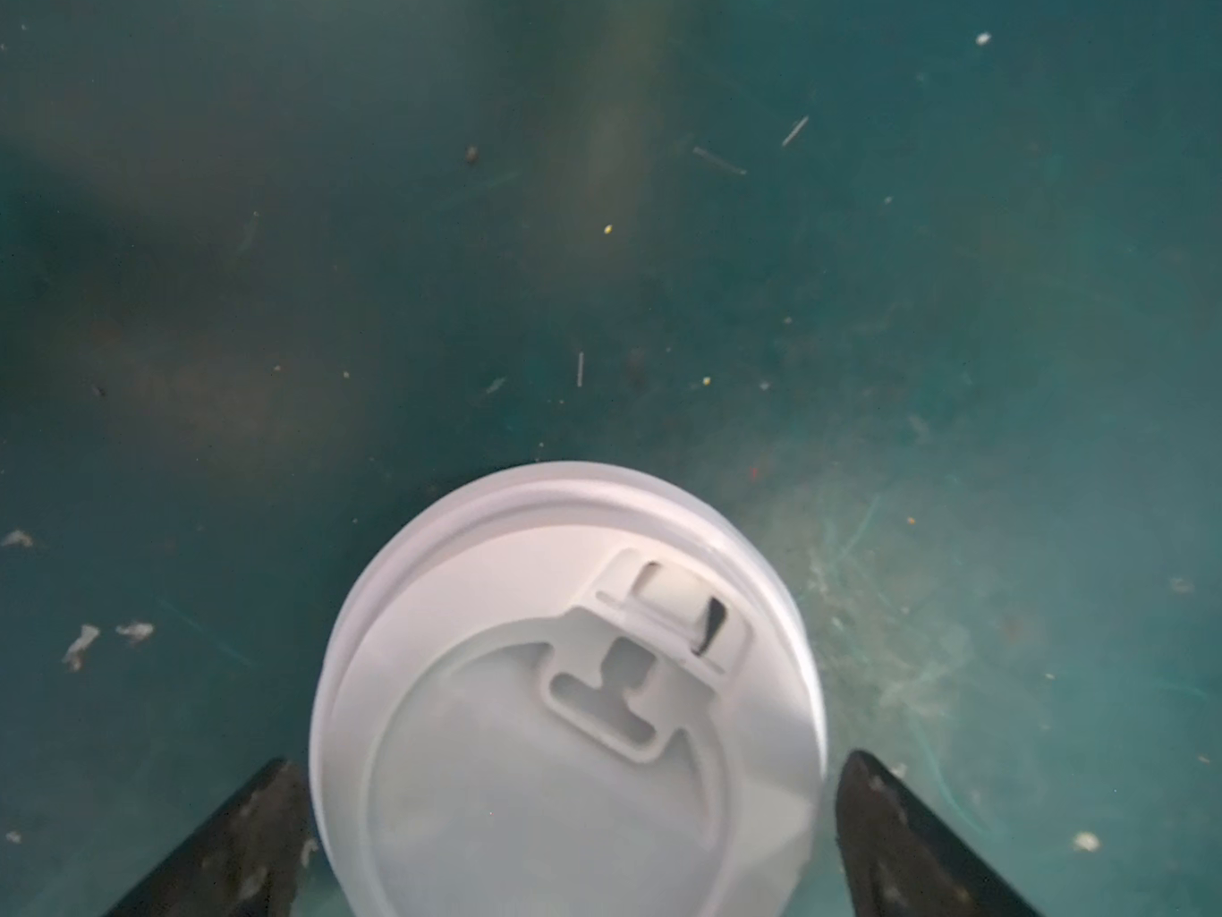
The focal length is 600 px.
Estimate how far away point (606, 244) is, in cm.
11.2
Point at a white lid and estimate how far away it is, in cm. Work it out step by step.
Position in the image: (571, 713)
Edges: (318, 690), (818, 690)
Size in pixels = 818 − 318 = 500 px
True size ≈ 8.2 cm
Depth = focal length × true size / size in pixels = 600 × 8.2 / 500 = 9.8 cm
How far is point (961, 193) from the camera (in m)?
0.113
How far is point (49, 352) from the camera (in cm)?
11.1
